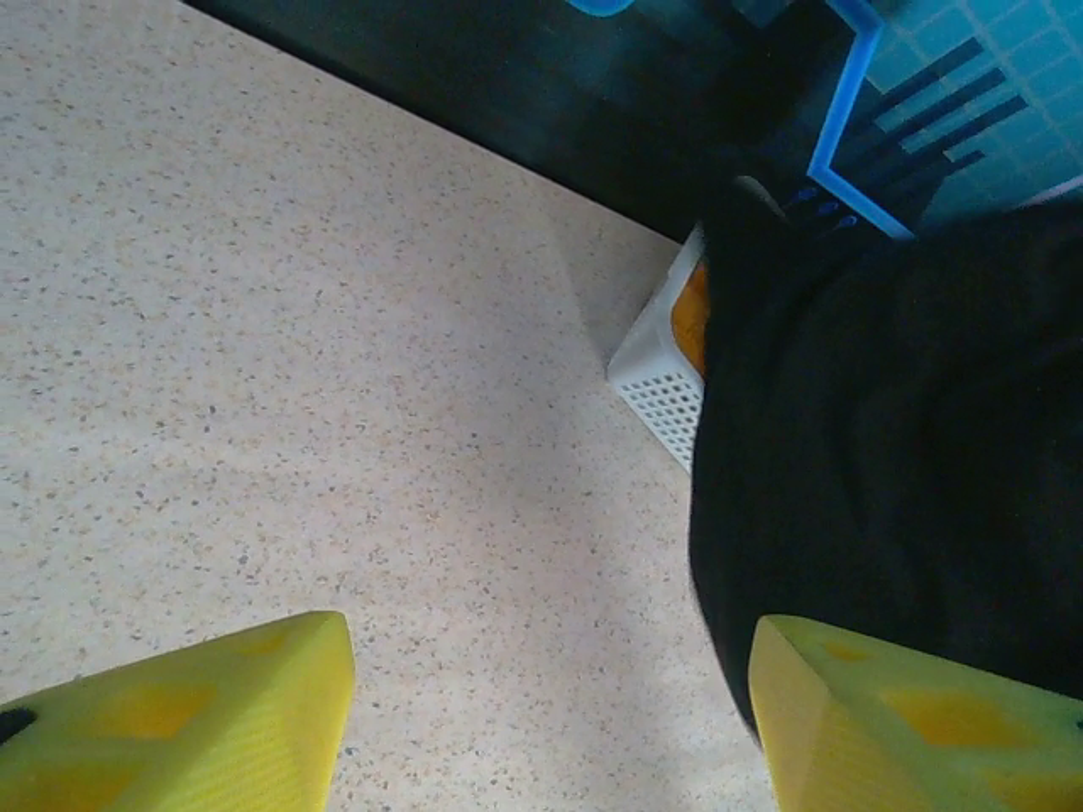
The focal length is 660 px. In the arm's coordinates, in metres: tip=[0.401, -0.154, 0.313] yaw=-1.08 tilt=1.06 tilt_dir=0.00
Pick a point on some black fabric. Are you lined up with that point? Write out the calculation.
Black fabric: at (889, 464)
Where the gripper would land, going straight down: (149, 668)
Error right in the picture ≈ 0.239 m
Error up in the picture ≈ 0.088 m
Picture right, in the arm's axes = (cos(yaw), sin(yaw)) = (cos(-1.08), sin(-1.08)) = (0.471, -0.882)
Picture up, in the arm's axes = (-sin(yaw), cos(yaw)) = (0.882, 0.471)
Move = error right · picture right + error up · picture up = 0.239 · (0.471, -0.882) + 0.088 · (0.882, 0.471) = (0.190, -0.169) m
New position = tip + move = (0.401, -0.154) + (0.190, -0.169) = (0.591, -0.323) m
Length of the move = √(0.190² + (-0.169)²) = 0.254 m
Lined up (within 0.02 m)? 0.254 ≥ 0.02, so no
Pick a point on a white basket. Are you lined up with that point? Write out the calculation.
White basket: at (652, 373)
Where the gripper would land, going straight down: (149, 668)
Error right in the picture ≈ 0.280 m
Error up in the picture ≈ 0.212 m
Picture right, in the arm's axes = (cos(yaw), sin(yaw)) = (cos(-1.08), sin(-1.08)) = (0.471, -0.882)
Picture up, in the arm's axes = (-sin(yaw), cos(yaw)) = (0.882, 0.471)
Move = error right · picture right + error up · picture up = 0.280 · (0.471, -0.882) + 0.212 · (0.882, 0.471) = (0.319, -0.147) m
New position = tip + move = (0.401, -0.154) + (0.319, -0.147) = (0.720, -0.301) m
Length of the move = √(0.319² + (-0.147)²) = 0.351 m
Lined up (within 0.02 m)? 0.351 ≥ 0.02, so no
